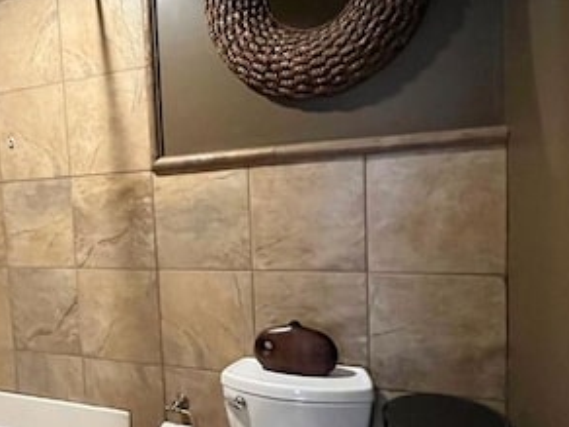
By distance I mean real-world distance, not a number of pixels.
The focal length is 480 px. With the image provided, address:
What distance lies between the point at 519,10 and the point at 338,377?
3.26 feet

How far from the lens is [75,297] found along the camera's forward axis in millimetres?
1650

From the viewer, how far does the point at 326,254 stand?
147 centimetres

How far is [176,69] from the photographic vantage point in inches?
61.2

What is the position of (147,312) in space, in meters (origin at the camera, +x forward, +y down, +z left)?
(1.60, 0.35, 0.49)

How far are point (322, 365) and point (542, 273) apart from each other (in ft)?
1.93

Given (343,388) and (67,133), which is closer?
(343,388)

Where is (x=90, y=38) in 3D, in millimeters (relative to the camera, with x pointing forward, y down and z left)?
(1598, -604, 683)

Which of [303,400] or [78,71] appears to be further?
[78,71]

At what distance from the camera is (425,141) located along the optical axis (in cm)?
140

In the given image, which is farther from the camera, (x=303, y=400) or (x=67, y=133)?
(x=67, y=133)

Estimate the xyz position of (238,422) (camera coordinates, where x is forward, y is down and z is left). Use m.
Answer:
(1.37, 0.61, 0.15)

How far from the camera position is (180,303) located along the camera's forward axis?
1.57 meters

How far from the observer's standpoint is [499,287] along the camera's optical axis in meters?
1.39

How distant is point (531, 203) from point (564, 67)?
1.04 feet

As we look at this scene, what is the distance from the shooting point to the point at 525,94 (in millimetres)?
1219

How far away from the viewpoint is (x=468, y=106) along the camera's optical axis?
4.65 feet

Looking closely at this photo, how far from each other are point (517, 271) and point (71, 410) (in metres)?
1.51

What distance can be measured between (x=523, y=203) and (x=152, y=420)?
1.29 m

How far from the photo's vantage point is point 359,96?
1.47 m

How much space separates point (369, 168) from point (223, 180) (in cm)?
43
